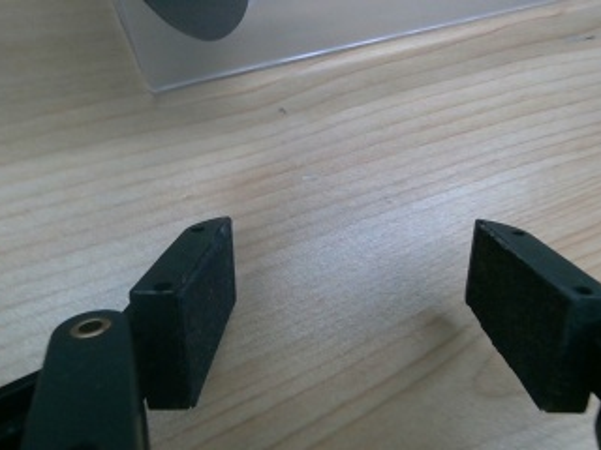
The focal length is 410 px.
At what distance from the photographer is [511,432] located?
0.10m

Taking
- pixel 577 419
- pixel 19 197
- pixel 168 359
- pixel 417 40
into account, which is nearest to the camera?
pixel 168 359

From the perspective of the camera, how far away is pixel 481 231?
0.286 feet

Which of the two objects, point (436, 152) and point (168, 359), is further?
point (436, 152)

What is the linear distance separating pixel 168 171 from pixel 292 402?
0.254 ft

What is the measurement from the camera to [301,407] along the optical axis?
9.6cm

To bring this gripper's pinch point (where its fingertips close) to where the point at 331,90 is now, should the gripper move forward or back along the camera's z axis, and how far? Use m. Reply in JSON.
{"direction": "forward", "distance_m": 0.040}

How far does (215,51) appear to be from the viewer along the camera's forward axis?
0.506ft

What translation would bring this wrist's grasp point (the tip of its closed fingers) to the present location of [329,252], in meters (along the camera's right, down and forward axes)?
(-0.005, 0.002, 0.006)

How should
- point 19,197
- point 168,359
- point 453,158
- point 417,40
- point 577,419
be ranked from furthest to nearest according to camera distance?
point 417,40 > point 453,158 > point 19,197 > point 577,419 > point 168,359

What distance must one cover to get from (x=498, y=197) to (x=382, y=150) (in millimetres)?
42

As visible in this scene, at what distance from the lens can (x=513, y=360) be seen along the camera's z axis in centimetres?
7.7

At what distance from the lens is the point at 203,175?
128mm

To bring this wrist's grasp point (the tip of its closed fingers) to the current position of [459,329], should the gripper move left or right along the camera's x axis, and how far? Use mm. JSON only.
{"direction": "right", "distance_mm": 30}

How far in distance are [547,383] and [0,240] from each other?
0.13 metres

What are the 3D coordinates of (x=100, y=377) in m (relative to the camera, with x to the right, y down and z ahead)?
(-0.027, 0.020, 0.055)

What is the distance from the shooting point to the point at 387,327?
0.354ft

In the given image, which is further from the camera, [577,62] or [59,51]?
[577,62]

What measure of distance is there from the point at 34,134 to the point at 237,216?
71mm

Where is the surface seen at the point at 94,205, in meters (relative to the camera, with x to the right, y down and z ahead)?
(-0.060, -0.006, 0.119)

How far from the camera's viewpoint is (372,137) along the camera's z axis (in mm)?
142

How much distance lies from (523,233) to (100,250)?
0.347 feet

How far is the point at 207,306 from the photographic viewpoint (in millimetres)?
75

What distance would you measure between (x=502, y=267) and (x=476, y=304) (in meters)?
0.03

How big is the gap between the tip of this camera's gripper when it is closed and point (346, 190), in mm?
25

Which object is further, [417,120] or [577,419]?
[417,120]

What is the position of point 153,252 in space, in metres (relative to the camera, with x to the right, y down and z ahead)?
(-0.041, 0.008, 0.113)
